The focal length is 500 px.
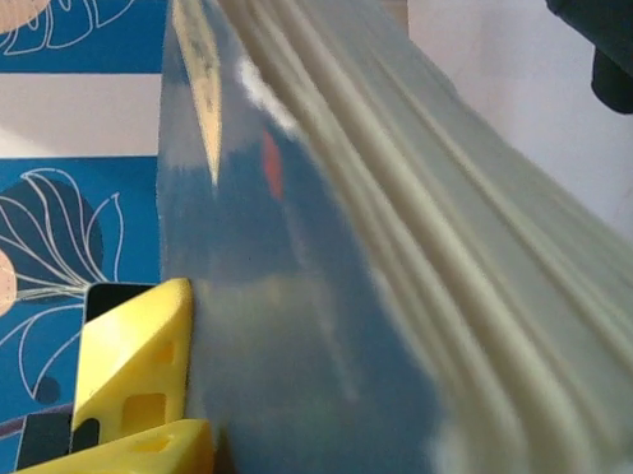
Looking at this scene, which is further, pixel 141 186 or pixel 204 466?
pixel 141 186

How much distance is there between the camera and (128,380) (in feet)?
0.377

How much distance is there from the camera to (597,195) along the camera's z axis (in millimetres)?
309

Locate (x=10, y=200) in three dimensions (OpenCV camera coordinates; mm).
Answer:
(-373, -44, 615)

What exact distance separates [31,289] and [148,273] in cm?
13.9

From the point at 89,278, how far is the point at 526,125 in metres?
0.519

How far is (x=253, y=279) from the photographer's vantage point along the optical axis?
0.279 ft

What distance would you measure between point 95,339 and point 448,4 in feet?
1.737

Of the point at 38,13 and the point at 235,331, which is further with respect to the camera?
the point at 38,13

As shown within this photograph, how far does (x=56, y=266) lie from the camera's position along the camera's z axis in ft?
2.020

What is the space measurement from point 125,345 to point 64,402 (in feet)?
1.903

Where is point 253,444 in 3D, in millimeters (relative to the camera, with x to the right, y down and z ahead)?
(-11, 35, 83)

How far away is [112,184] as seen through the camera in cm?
63.8

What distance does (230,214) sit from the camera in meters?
0.095

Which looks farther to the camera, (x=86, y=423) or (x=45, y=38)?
(x=45, y=38)

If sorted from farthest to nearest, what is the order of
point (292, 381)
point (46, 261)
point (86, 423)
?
1. point (46, 261)
2. point (86, 423)
3. point (292, 381)

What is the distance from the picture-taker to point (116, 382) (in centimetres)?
11.4

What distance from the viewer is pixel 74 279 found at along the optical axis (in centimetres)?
61.8

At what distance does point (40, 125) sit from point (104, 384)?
2.035 ft

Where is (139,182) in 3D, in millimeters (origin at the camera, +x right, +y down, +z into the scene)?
(-225, -68, 644)

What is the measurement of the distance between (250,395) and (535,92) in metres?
0.366

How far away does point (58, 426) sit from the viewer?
163 millimetres

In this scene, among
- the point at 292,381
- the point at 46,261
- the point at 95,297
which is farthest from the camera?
the point at 46,261
